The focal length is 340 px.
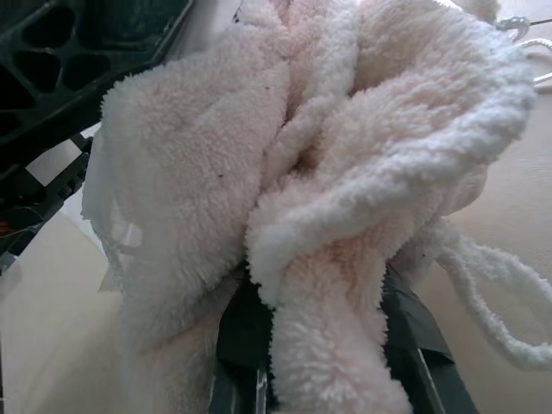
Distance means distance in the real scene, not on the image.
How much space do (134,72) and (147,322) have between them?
50 mm

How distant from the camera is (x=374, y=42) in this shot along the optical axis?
0.205 feet

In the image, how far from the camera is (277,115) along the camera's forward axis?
0.064 metres

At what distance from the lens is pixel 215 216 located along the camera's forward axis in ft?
0.200

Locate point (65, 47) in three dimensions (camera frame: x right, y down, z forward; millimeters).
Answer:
(-37, -29, 60)

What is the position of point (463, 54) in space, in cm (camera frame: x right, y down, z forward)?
(3.1, -2.5, 5.4)

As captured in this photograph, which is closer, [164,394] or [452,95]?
[452,95]

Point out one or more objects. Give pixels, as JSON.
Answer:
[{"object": "white cord", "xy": [521, 45]}, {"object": "towel", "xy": [345, 172]}]

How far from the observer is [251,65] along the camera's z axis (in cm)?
6.3

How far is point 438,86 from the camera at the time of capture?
5.3 centimetres

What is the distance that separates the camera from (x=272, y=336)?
0.055 metres

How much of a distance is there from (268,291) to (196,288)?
0.72 inches

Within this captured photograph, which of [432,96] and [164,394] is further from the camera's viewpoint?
[164,394]

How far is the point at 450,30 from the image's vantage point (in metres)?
0.056

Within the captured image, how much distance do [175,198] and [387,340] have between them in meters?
0.044

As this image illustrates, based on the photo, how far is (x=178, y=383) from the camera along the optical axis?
0.073 m

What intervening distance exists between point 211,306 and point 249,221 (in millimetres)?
24
